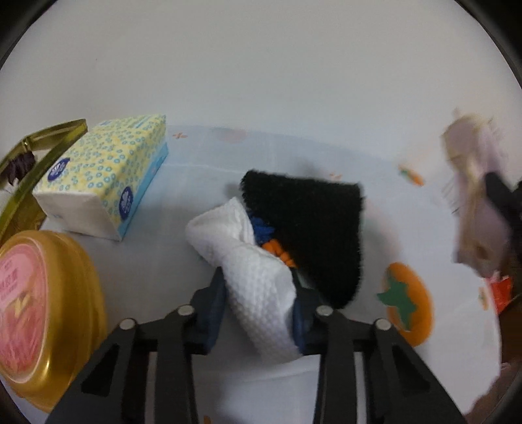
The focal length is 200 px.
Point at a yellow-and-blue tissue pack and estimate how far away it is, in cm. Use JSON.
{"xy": [104, 173], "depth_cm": 9.0}
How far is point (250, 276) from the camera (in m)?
0.096
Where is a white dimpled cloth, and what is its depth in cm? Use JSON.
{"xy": [254, 261], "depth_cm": 9.9}
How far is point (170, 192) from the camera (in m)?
0.159
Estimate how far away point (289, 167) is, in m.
0.220
